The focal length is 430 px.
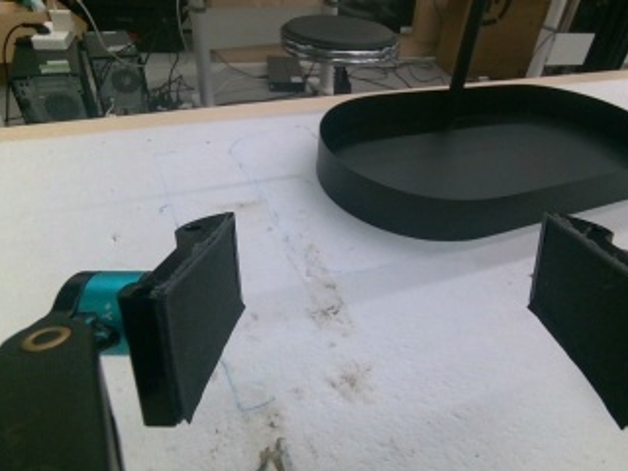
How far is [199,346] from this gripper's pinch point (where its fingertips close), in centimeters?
5.2

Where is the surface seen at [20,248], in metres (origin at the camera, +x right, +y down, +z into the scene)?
(-0.151, 0.007, 0.232)

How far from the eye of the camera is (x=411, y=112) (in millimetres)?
361

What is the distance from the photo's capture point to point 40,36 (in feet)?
4.311

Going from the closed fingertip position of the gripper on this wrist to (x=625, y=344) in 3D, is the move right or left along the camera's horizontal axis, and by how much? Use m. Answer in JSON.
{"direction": "right", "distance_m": 0.035}

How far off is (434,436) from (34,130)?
348 mm

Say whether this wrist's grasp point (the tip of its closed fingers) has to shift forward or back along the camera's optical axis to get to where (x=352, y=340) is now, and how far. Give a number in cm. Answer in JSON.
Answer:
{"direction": "forward", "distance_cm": 7.9}

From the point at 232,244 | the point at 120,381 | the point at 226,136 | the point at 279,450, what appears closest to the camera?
the point at 232,244

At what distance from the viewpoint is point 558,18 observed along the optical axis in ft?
6.119

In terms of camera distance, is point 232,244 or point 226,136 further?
point 226,136

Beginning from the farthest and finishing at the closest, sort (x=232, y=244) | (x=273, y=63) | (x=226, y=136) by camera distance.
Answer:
(x=273, y=63)
(x=226, y=136)
(x=232, y=244)

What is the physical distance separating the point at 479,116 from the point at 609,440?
0.302 m

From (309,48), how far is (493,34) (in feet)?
5.882

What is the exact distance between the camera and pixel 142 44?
237.7 centimetres

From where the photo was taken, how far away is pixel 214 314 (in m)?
0.089

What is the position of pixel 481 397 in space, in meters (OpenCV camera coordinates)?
(0.069, 0.067, 0.170)

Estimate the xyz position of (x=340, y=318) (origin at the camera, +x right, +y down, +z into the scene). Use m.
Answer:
(0.013, 0.039, 0.201)

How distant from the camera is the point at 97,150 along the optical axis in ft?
1.034

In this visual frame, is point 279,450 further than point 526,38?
No

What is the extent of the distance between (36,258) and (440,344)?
0.672 ft

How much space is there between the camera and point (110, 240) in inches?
9.42

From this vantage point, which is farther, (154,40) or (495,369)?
(154,40)

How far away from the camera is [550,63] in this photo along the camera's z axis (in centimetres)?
181.4

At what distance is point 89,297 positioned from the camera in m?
0.080

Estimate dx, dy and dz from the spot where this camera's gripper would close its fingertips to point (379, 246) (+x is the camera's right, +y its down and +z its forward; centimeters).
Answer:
(1.9, -0.1, 13.1)

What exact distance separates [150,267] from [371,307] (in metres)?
0.114

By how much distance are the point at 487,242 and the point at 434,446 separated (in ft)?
0.445
